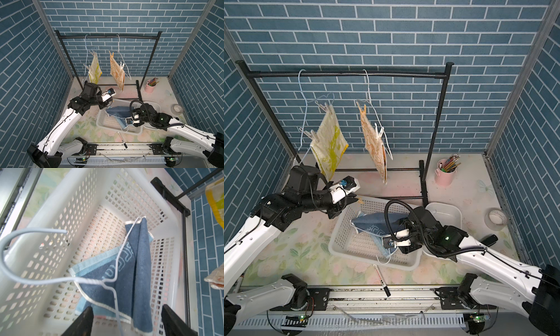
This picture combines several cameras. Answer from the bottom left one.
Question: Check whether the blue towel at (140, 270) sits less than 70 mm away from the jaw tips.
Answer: nope

